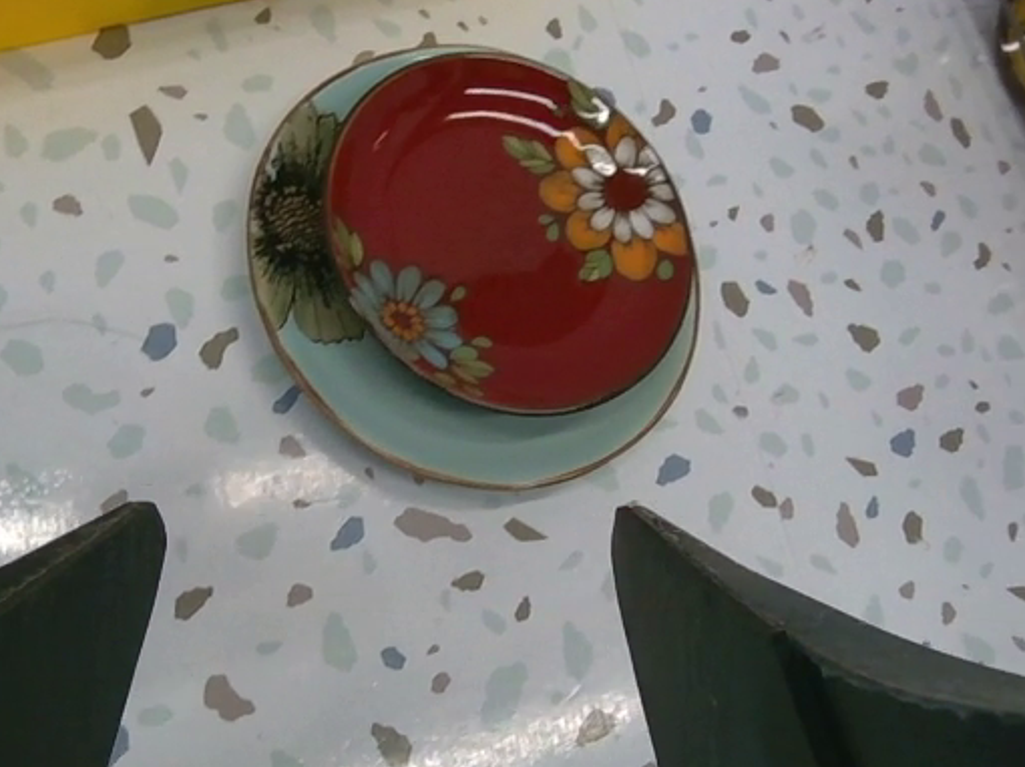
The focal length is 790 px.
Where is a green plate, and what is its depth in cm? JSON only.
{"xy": [437, 436], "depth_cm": 30.0}
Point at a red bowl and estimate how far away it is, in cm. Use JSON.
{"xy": [511, 247], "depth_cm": 32.3}
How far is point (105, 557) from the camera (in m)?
0.12
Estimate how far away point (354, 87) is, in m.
0.33
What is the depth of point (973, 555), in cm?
38.1
